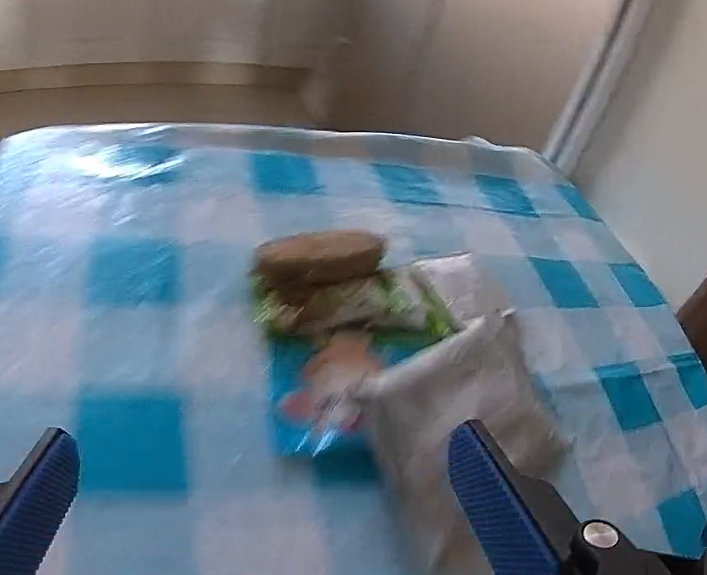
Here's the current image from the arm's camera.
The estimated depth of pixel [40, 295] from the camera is 24.8 cm.
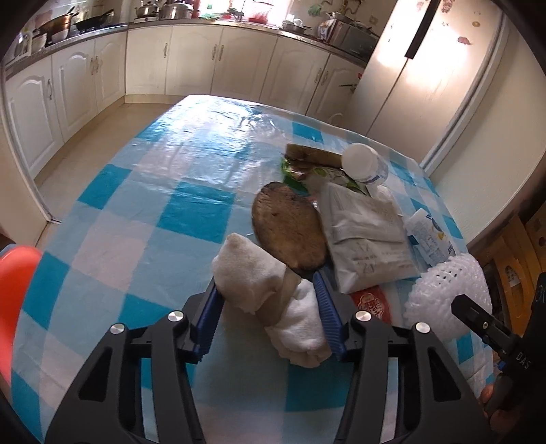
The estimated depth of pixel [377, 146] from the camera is 38.3 cm.
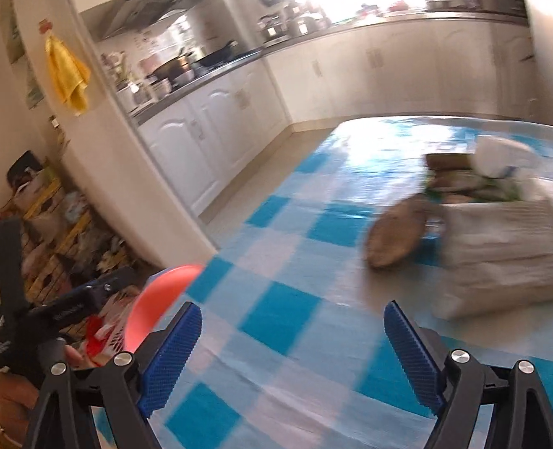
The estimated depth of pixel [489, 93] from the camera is 102.7 cm.
